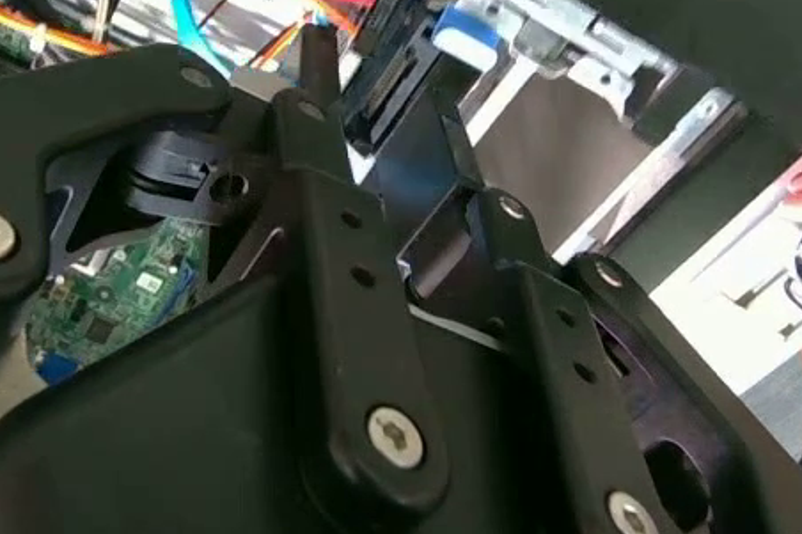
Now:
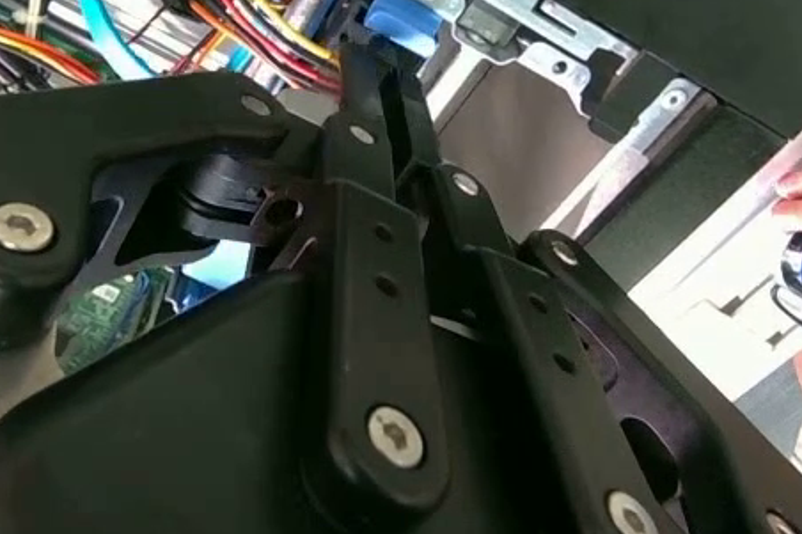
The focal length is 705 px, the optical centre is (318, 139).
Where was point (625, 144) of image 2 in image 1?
[662, 150]
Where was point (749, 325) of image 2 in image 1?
[762, 317]
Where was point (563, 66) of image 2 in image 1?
[608, 79]
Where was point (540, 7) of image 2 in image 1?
[591, 30]
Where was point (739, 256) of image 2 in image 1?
[753, 252]
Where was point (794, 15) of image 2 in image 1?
out of view
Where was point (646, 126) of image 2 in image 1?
[683, 133]
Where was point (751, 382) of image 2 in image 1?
[760, 376]
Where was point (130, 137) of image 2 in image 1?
moved
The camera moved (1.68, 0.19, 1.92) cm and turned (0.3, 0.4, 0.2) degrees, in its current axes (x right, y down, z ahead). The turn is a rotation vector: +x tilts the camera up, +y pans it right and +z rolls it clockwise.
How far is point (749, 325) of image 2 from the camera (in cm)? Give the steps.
Same point in image 1: (762, 317)
Lens distortion: small
Corrected for the turn = (762, 317) rotated by (-0.3, -0.4, -0.2) degrees = (756, 319)
Parallax in x = 756 - 749 = 7 px, too small to triangulate
Depth ≈ 39.9 cm
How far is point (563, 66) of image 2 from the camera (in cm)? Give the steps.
Same point in image 1: (608, 79)
Lens distortion: small
Corrected for the turn = (608, 79) rotated by (-0.3, -0.4, -0.2) degrees = (602, 82)
Parallax in x = 602 - 563 = 39 px
Pixels from centre = 602 - 318 = 284 px
Depth = (focal length · move right - pixels from centre · move ahead) / parallax = (705 · 1.68 - 284 · 1.92) / 39 = (1184.4 - 545.28) / 39 = 639.12 / 39 = 16.4 cm
